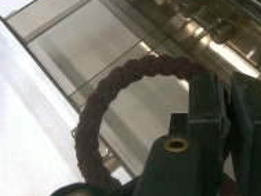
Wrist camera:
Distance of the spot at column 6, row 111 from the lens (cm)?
24.8 cm
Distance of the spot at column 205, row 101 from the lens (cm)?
8.3 cm
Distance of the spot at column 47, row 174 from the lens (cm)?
21.8 cm
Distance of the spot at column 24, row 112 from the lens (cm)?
24.5 cm
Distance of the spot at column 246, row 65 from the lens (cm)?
15.8 cm
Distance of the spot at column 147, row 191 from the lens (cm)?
5.8 cm
